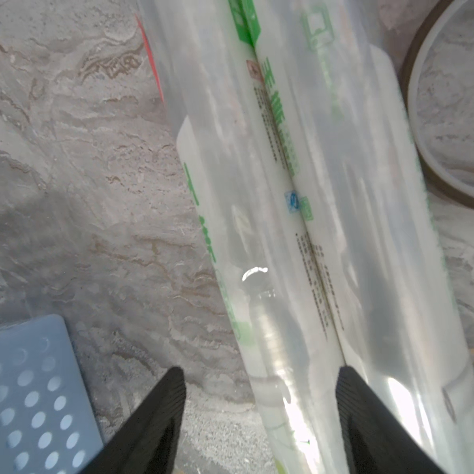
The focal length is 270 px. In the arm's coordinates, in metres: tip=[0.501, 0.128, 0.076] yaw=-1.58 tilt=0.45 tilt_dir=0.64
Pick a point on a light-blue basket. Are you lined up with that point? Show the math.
Light-blue basket: pixel (2, 389)
Where the gripper would land: (276, 356)
Offset right in the image: about -0.185 m
Offset up in the image: about -0.055 m
Image right, in the arm's axes = (cos(yaw), sin(yaw)) = (cos(-1.58), sin(-1.58)) = (-0.009, -1.000)
Image up, in the arm's axes = (-sin(yaw), cos(yaw)) = (1.000, -0.009)
Move = offset right * image right + offset up * image up = -0.185 * (-0.009, -1.000) + (-0.055) * (1.000, -0.009) = (-0.053, 0.185) m
Target = tip + move = (0.501, 0.128) + (-0.053, 0.185) = (0.448, 0.313) m
Length of the move = sqrt((-0.053)^2 + 0.185^2) = 0.192 m
Lined up (within 0.02 m)? 0.192 >= 0.02, so no
